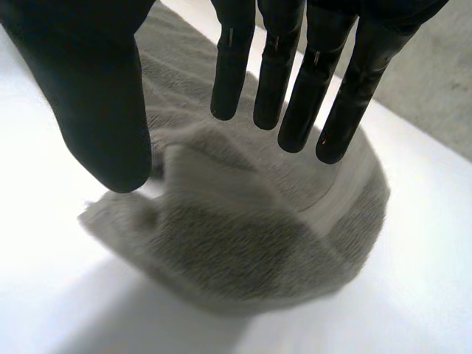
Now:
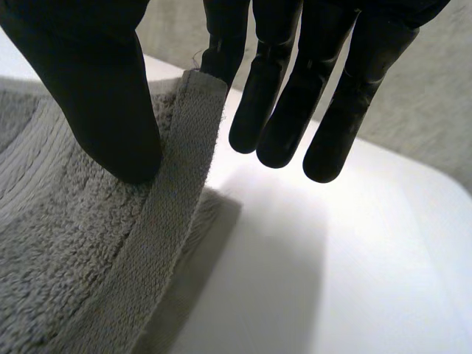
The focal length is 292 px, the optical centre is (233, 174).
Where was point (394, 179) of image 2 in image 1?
[456, 178]
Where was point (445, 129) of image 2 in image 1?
out of view
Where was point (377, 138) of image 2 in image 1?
[448, 139]
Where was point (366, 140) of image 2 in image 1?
[437, 139]
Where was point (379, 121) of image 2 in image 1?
[454, 125]
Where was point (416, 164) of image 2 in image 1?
out of view
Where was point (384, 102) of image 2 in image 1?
[463, 109]
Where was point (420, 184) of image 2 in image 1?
out of view
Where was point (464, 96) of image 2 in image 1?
out of view
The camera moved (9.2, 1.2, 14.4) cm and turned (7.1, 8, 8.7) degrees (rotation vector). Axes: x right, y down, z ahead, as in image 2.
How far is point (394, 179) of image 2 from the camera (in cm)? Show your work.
Same point in image 1: (456, 178)
Lens distortion: small
Without the rotation = (456, 178) rotated by (-7.1, -8, -8.7) degrees = (399, 184)
Parallax in x = 399 − 394 = 5 px, too small to triangulate
Estimated depth ≈ 43.7 cm
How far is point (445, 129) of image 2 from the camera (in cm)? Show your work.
Same point in image 1: out of view, so can't triangulate
Estimated depth ≈ 51.1 cm
